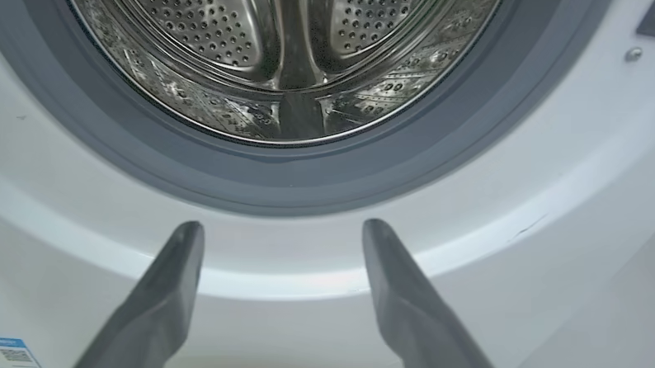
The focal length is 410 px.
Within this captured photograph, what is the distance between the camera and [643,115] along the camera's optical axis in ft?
0.902

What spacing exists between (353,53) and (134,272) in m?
0.469

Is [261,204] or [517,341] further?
[517,341]

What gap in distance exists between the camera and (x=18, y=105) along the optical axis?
23.7 cm

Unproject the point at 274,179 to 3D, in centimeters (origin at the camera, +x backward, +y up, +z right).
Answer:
(-30.9, 0.3, -4.1)

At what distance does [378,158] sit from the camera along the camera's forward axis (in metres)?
0.312

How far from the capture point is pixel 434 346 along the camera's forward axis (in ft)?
0.231

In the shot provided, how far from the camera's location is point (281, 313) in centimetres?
35.7

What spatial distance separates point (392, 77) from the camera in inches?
23.74

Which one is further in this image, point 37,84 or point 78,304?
point 78,304

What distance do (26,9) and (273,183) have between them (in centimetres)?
18.0

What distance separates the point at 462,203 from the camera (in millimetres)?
322

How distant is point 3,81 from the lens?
0.227 m

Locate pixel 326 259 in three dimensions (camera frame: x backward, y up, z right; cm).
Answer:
(-34.5, -6.5, -0.2)

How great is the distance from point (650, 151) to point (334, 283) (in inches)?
9.45

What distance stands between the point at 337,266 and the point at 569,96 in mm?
207

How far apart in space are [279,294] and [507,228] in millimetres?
191

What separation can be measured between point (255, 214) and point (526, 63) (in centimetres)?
20.4

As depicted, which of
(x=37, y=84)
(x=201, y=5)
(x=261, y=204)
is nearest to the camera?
(x=37, y=84)

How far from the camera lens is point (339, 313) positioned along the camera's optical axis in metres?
0.365

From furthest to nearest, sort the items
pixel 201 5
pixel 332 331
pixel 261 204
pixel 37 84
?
pixel 201 5 → pixel 332 331 → pixel 261 204 → pixel 37 84

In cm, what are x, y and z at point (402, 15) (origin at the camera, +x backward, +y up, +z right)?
(-61.8, 24.5, 10.7)

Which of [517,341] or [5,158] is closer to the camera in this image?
[5,158]
